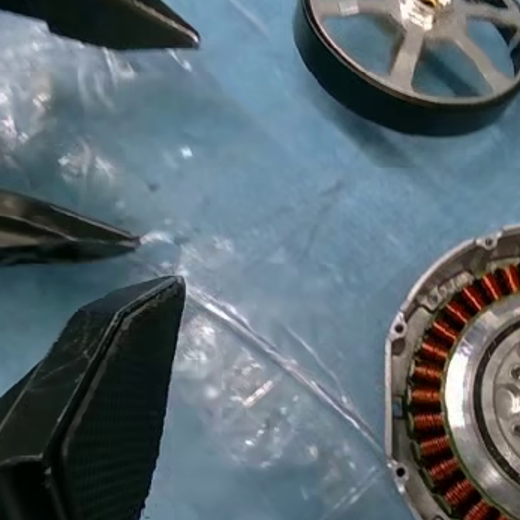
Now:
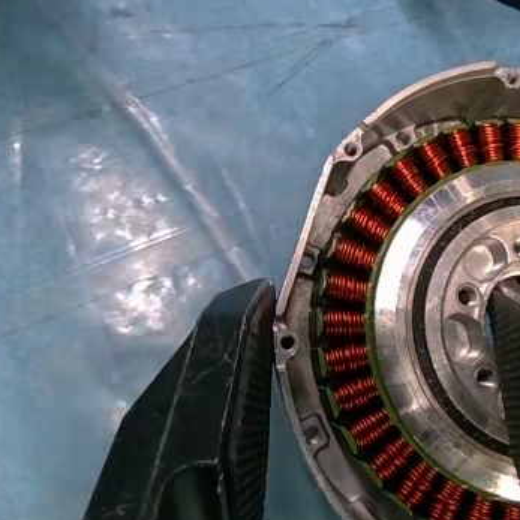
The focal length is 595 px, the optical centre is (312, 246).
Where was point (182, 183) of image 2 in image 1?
[263, 348]
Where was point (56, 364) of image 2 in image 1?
[223, 505]
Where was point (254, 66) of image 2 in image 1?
[283, 244]
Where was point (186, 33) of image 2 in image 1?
[229, 238]
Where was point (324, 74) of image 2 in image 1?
[334, 231]
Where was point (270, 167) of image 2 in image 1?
[319, 314]
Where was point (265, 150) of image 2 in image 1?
[312, 303]
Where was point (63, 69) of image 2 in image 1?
hidden
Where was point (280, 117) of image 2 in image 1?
[314, 274]
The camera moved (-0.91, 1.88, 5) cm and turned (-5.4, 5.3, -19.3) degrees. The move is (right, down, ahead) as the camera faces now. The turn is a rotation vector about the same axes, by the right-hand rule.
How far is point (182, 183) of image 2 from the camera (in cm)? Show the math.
Match in image 1: (263, 348)
Lens distortion: small
Without the rotation = (263, 348) rotated by (5.4, -5.3, 19.3) degrees = (187, 262)
Disparity in y = 262 - 183 = 79 px
Pixels from centre = 262 - 246 = 16 px
Depth = (focal length * move down - pixels from centre * move ahead) / disparity = (595 * 1.88 - 16 * 5) / 79 = (1118.6 - 80) / 79 = 1038.6 / 79 = 13.1 cm
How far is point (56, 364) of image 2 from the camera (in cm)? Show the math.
Match in image 1: (223, 505)
Lens distortion: small
Without the rotation = (223, 505) rotated by (5.4, -5.3, 19.3) degrees = (99, 395)
Disparity in x = 99 - 56 = 43 px
Pixels from centre = 99 - 312 = -213 px
Depth = (focal length * move right - pixels from centre * move ahead) / disparity = (595 * (-0.91) - (-213) * 5) / 43 = (-541.45 - (-1065)) / 43 = 523.55 / 43 = 12.2 cm
